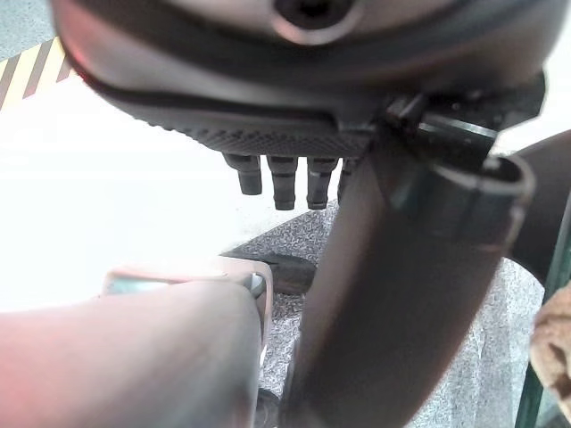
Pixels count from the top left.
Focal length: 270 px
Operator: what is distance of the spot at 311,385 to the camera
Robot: 0.09 m
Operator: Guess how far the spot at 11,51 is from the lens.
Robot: 0.47 m
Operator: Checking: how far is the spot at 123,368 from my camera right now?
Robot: 0.08 m
